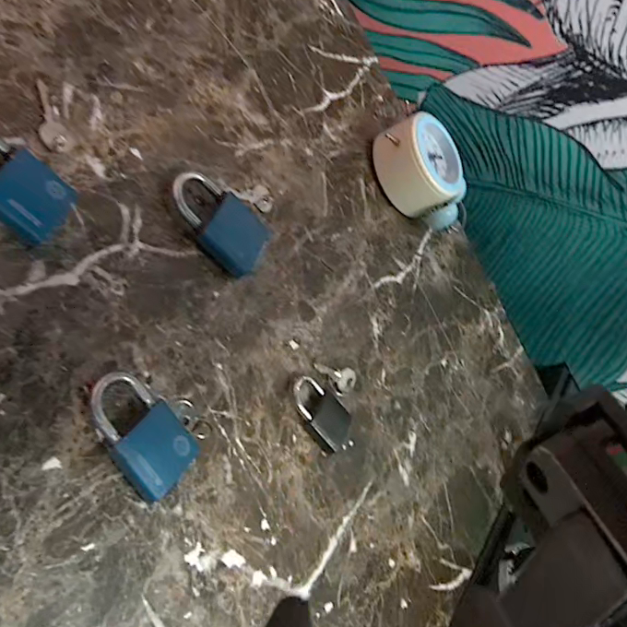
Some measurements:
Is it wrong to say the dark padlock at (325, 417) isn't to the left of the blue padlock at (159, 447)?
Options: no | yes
no
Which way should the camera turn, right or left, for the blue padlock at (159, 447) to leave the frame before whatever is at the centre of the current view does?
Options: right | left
right
